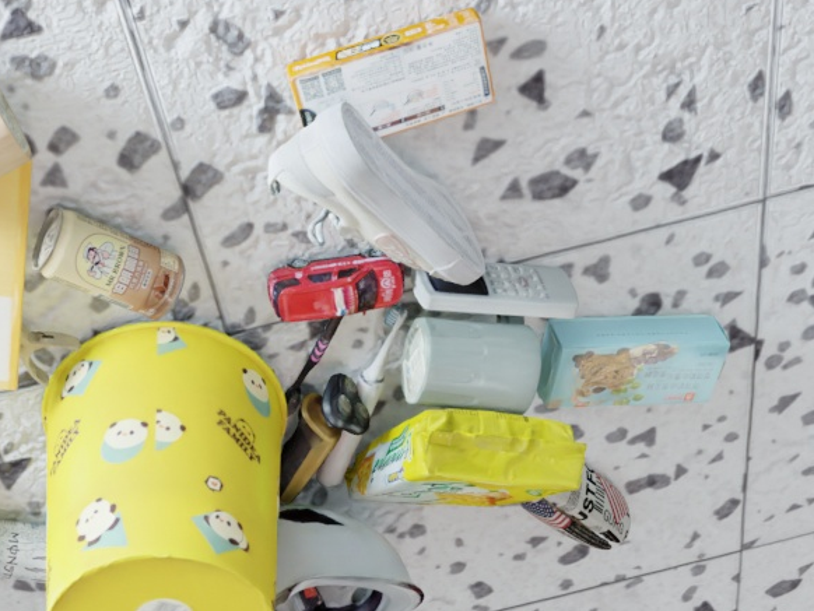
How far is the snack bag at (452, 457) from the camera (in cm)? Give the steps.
Edges: (357, 457), (585, 468)
True span ≈ 21.6 cm
Span in the image = √((585 − 357)² + (468 − 457)²) = 228 px
Focal length ≈ 1280 px
Depth = focal length × true span / span in the image = 1280 × 21.6 / 228 = 121.3 cm
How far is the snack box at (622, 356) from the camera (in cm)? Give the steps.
Edges: (541, 362), (727, 356)
True span ≈ 17.9 cm
Span in the image = √((727 − 541)² + (362 − 356)²) = 186 px
Depth = focal length × true span / span in the image = 1280 × 17.9 / 186 = 123.2 cm
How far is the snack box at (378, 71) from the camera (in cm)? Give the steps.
Edges: (296, 110), (486, 52)
True span ≈ 15.6 cm
Span in the image = √((486 − 296)² + (110 − 52)²) = 199 px
Depth = focal length × true span / span in the image = 1280 × 15.6 / 199 = 100.3 cm
